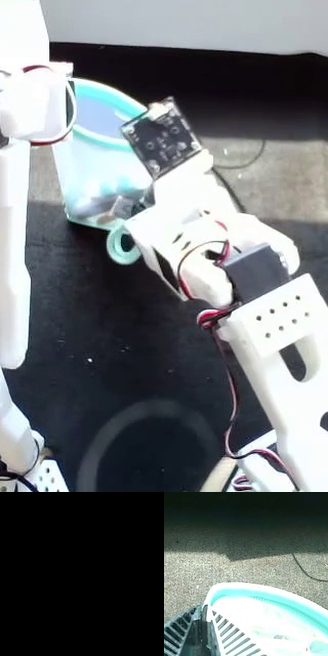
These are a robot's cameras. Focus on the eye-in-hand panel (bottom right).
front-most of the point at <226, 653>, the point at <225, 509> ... The point at <226, 653>.
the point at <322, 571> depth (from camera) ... 268 mm.
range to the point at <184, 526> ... 251 mm.
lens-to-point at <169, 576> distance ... 248 mm.
